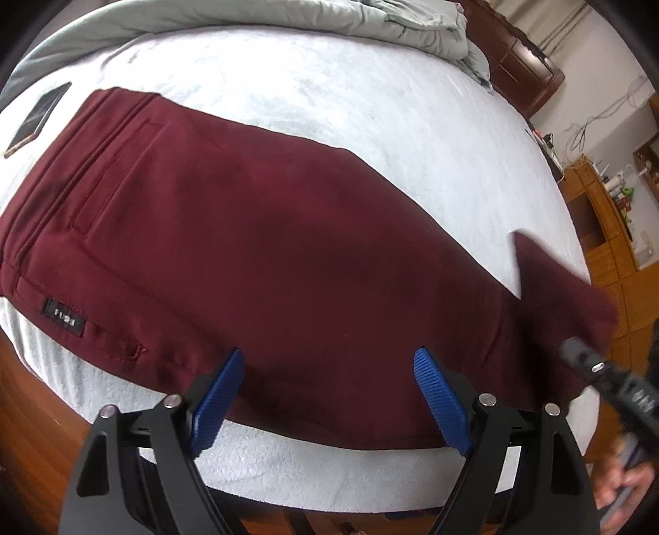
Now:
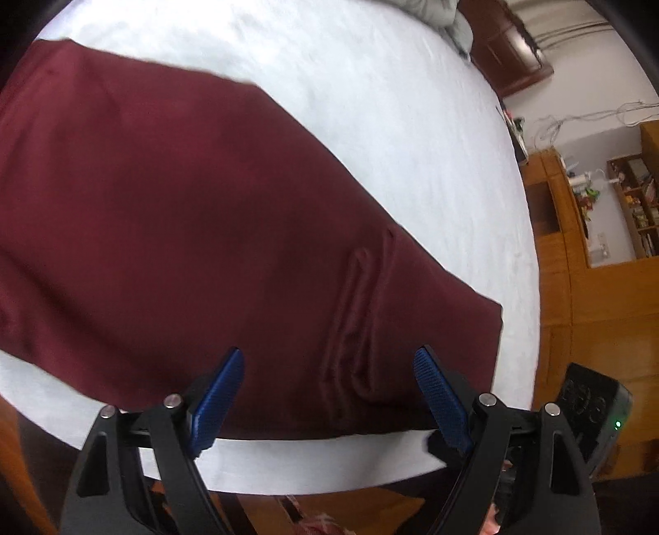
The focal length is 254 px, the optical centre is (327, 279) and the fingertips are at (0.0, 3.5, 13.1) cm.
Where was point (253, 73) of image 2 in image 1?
[335, 137]
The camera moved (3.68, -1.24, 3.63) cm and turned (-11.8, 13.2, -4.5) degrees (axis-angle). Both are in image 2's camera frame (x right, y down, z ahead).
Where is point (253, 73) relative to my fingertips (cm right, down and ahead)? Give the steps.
In image 1: (335, 137)
Lens distortion: too large to triangulate
Depth by eye ≈ 16.3 cm
Right of the camera ≈ -6.5 cm
Down from the camera ≈ -18.5 cm
Offset = (right, down, depth) - fingertips = (-6.5, -18.5, 16.3) - (0.0, 3.5, 13.1) = (-6.5, -22.0, 3.2) cm
Between the fingers? no
